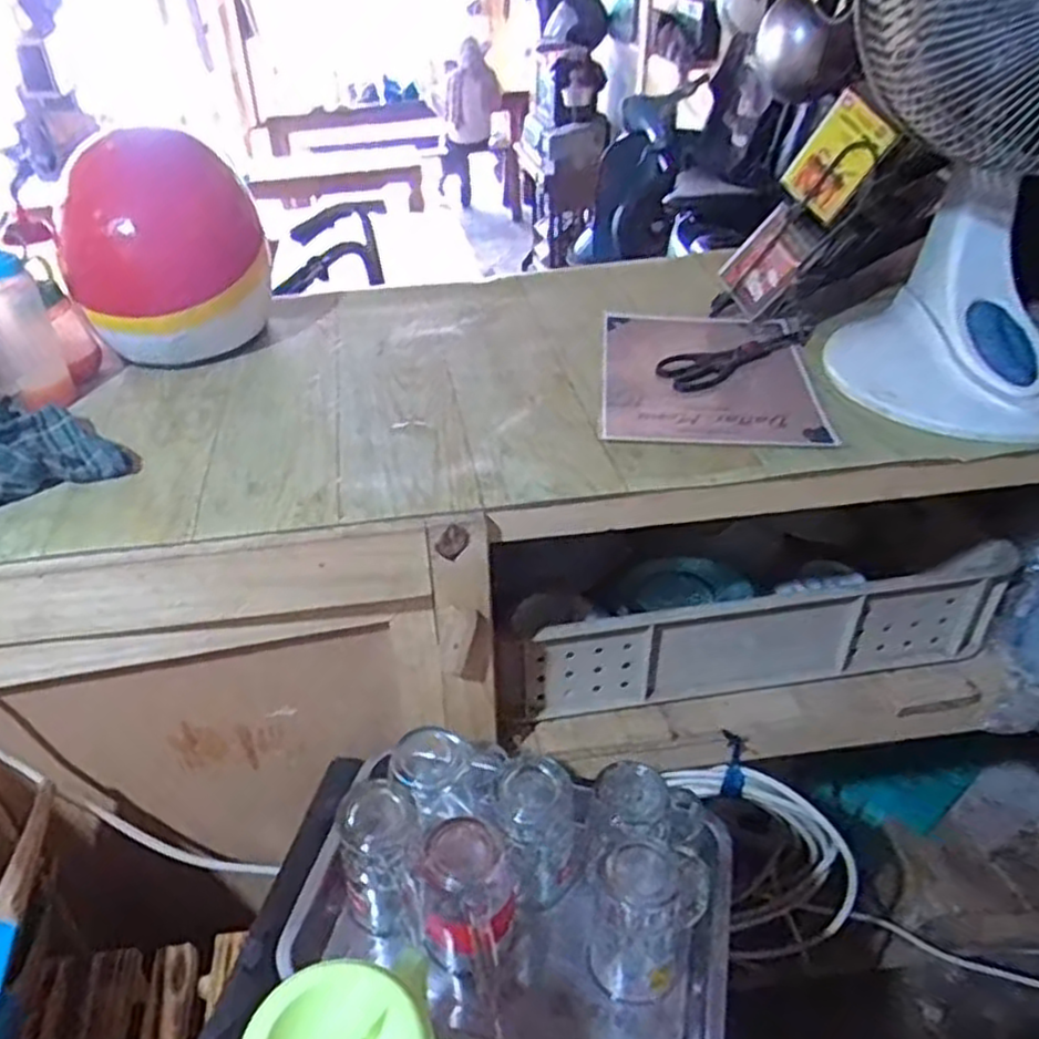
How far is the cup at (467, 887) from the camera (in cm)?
65.8
